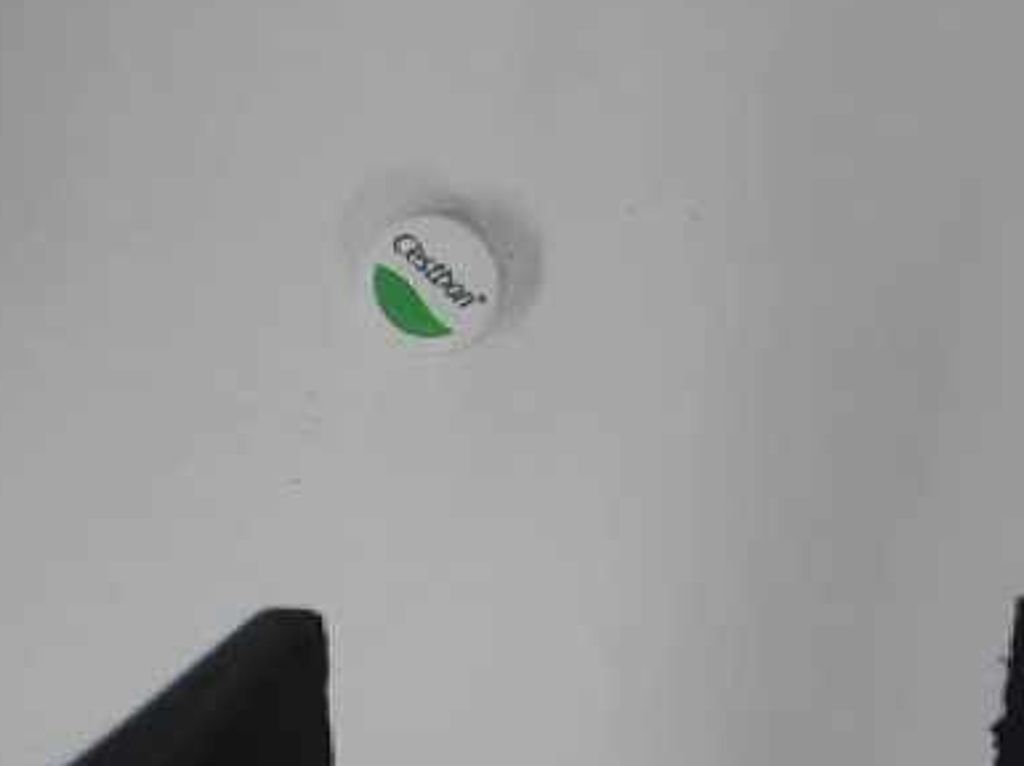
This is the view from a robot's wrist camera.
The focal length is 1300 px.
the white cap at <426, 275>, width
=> 2.8 cm
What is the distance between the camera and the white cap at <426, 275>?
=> 28.4 cm
